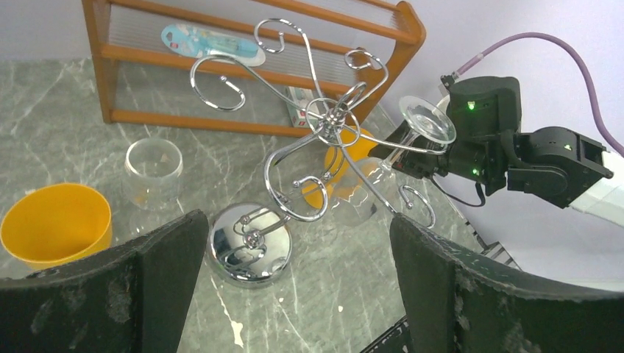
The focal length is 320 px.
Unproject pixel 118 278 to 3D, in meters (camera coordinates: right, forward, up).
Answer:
(-0.049, 0.080, -0.025)

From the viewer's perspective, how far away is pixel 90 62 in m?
0.60

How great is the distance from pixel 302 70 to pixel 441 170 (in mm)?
331

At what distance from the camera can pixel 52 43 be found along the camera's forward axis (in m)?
0.56

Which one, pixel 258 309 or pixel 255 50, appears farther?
pixel 255 50

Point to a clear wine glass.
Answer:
(427, 121)

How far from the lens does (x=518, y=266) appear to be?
2.492 feet

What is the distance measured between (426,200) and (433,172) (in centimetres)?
34.7

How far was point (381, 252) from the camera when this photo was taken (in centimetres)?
63.6

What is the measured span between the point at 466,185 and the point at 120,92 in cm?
81.0

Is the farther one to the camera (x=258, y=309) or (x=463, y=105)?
(x=258, y=309)

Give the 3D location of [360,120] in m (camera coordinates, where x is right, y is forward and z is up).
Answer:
(0.107, 0.695, 0.127)

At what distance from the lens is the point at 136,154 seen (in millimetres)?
364

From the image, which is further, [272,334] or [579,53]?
[579,53]

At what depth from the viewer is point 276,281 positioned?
20.58 inches

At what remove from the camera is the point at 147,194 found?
0.38m

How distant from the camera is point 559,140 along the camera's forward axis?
33.4cm

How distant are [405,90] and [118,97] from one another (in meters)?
0.70
